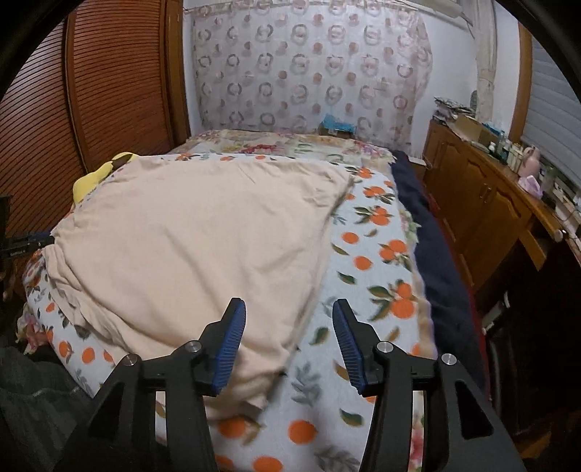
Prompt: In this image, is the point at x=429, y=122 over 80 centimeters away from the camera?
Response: yes

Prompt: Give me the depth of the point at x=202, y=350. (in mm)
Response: roughly 73 millimeters

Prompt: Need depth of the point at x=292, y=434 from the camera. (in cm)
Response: roughly 13.8 centimeters

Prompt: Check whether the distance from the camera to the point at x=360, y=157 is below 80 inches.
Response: yes

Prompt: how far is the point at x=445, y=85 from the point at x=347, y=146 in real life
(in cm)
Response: roughly 129.7 centimeters

